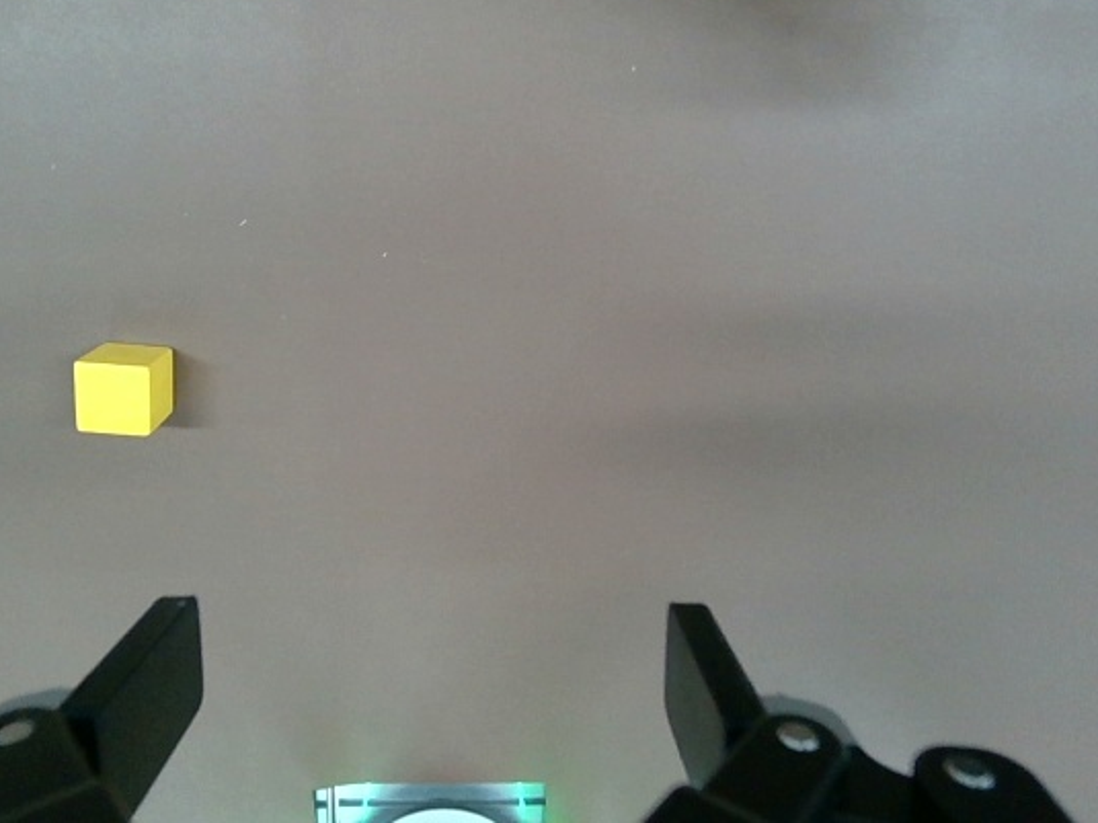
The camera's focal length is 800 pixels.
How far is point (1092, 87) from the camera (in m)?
0.542
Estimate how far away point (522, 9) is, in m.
0.518
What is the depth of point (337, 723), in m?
0.652
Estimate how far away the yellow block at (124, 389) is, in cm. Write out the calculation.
Real span ≈ 6.5 cm
Edge pixels: (124, 343), (124, 434)
Span in the image = 434 − 343 = 91 px
Distance from the camera = focal length × real span ÷ span in the image = 800 × 6.5 ÷ 91 = 57.1 cm
